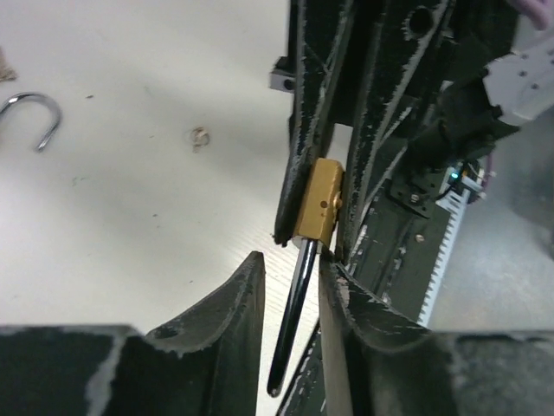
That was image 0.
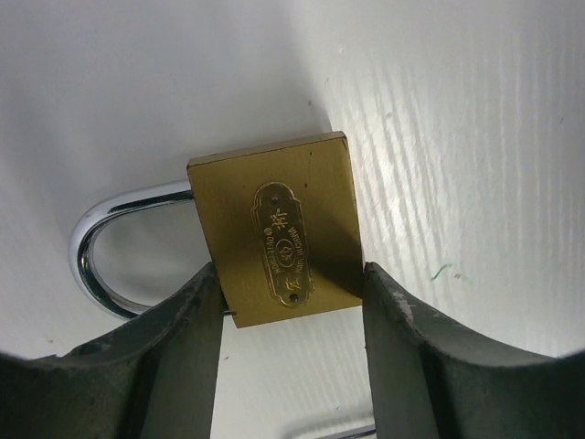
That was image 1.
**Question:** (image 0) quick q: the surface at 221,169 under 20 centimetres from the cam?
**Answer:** No

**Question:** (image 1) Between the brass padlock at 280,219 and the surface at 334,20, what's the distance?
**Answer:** ~6.5 centimetres

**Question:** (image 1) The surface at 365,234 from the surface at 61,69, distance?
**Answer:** About 11.6 centimetres, straight-line.

